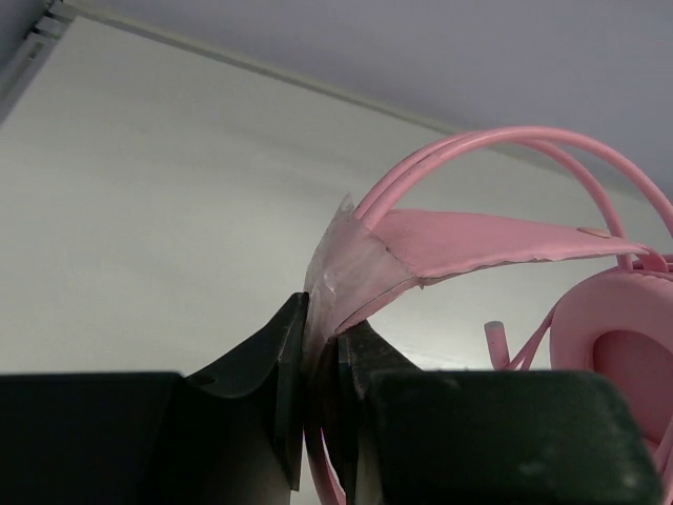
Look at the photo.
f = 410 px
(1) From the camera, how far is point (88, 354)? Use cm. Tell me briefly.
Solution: Approximately 35.0 cm.
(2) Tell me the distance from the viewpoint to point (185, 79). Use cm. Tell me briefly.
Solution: I'd estimate 48.2 cm.
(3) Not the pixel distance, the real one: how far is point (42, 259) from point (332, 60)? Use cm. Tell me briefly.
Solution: Looks like 38.0 cm.
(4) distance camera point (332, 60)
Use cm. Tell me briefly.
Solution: That's 50.1 cm.
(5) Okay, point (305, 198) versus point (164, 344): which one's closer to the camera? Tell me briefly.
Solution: Point (164, 344) is nearer.
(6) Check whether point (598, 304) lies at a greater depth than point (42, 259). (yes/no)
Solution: No.
